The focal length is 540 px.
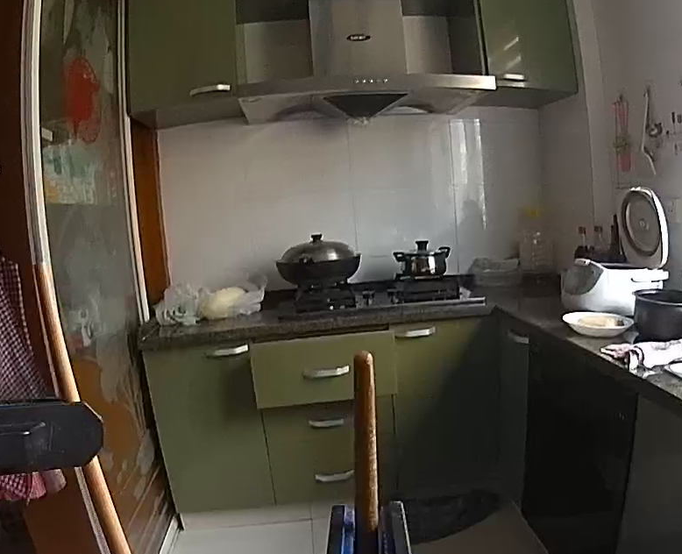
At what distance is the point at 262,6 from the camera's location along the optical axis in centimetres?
204.7

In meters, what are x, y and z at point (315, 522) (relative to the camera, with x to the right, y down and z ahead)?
(-0.105, 0.934, 1.925)

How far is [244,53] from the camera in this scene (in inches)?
86.09

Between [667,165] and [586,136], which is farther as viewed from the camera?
[586,136]

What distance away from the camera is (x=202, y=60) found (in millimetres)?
1897

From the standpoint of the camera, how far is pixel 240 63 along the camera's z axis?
1.975 m

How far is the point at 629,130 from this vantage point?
5.860ft

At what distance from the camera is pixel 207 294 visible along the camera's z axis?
6.578ft

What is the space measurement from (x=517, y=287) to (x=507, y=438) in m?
0.646

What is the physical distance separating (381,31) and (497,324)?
1.232 meters

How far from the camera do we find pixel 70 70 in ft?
4.712

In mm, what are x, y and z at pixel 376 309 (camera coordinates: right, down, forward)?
(124, 115, 1900)

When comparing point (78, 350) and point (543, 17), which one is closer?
point (78, 350)

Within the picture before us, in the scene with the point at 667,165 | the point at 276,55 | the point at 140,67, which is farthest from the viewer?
the point at 276,55

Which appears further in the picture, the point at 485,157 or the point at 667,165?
the point at 485,157

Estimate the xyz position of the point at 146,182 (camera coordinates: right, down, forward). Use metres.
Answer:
(-0.797, -0.418, 2.136)

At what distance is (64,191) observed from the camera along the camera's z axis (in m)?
1.400

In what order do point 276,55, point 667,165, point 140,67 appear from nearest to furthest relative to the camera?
point 667,165 → point 140,67 → point 276,55

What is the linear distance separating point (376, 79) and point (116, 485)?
5.300ft

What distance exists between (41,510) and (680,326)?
184.2cm

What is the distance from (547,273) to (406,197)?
2.385 ft

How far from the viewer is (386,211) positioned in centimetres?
238.4

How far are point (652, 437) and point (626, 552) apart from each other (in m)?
0.317
